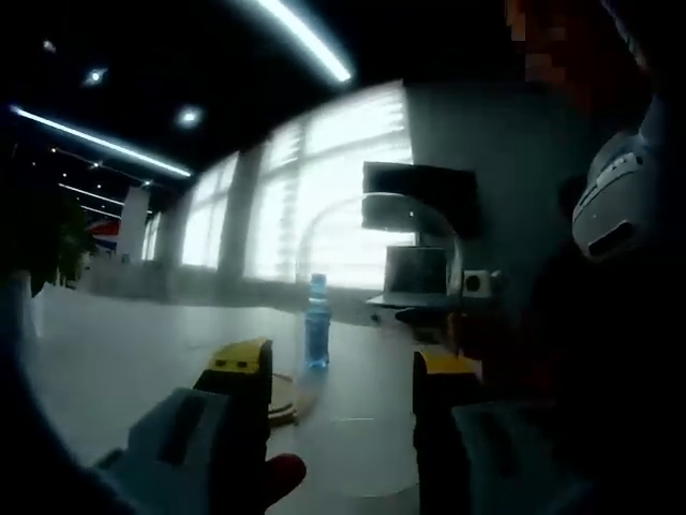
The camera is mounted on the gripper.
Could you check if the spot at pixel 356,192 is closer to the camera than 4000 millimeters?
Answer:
Yes.
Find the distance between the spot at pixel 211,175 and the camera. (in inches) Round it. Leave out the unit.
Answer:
132
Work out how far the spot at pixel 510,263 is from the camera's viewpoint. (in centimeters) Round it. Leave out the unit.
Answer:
97
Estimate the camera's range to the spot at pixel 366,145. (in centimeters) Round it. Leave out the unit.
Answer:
175
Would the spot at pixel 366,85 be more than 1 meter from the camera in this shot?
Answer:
Yes.
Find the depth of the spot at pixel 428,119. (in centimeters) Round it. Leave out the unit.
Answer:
146
